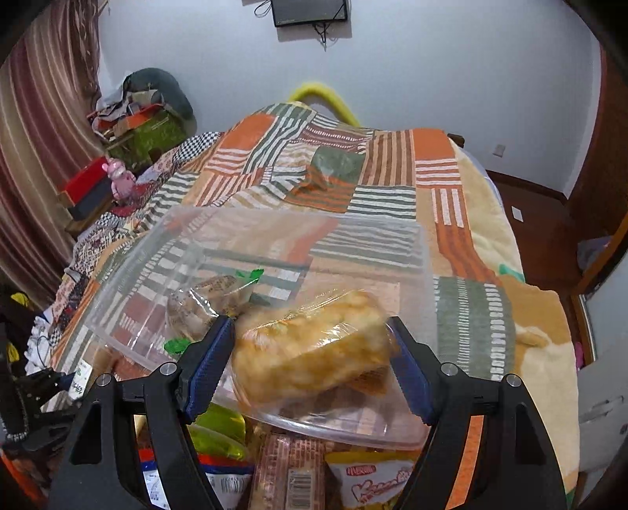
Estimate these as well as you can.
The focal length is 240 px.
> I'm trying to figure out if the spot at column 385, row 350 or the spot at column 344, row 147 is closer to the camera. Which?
spot at column 385, row 350
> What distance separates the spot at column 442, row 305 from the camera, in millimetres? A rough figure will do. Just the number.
199
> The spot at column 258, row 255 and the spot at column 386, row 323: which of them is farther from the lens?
spot at column 258, row 255
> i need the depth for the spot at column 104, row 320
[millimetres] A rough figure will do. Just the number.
231
